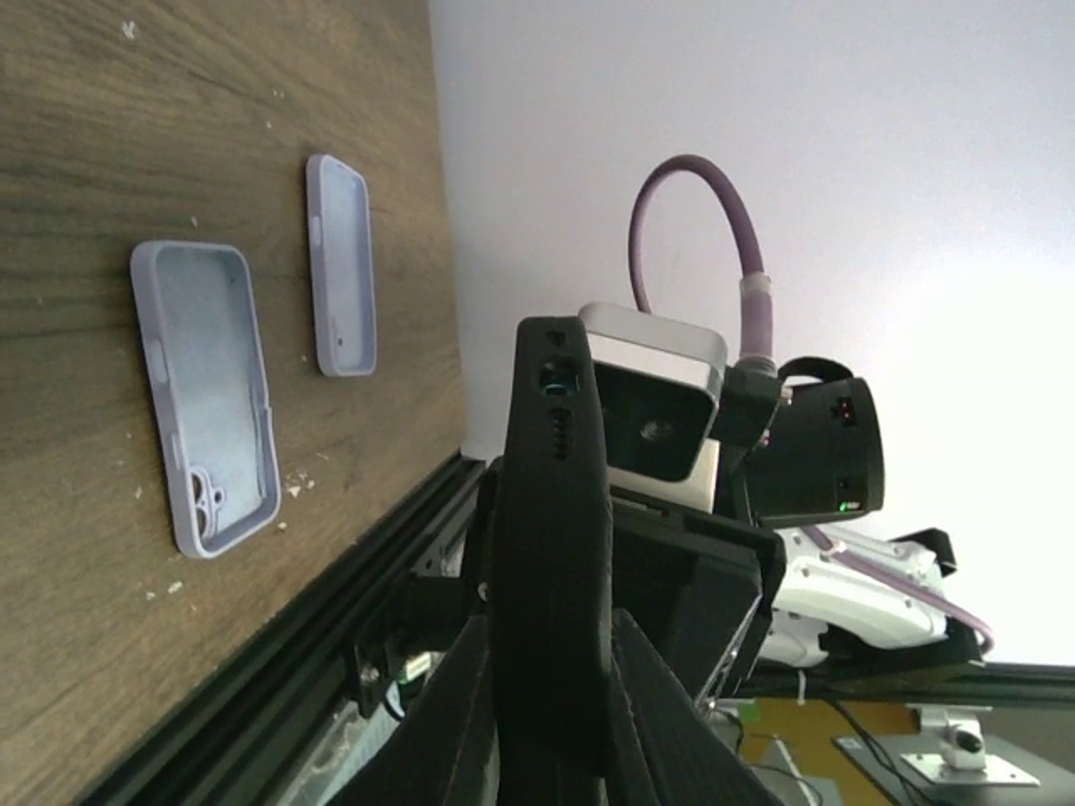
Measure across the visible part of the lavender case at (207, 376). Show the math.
Actual size ≈ 15.3 cm
Edges: (185, 242), (235, 544)
Apparent size = √((235 - 185)² + (544 - 242)²) = 306 px
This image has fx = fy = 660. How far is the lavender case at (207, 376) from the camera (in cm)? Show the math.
Distance = focal length × actual size / apparent size = 660 × 15.3 / 306 = 33.0 cm
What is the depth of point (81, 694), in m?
0.258
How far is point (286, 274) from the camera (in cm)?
41.6
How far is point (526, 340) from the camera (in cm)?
11.1
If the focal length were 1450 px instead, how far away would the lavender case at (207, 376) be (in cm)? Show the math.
Distance = focal length × actual size / apparent size = 1450 × 15.3 / 306 = 72.5 cm
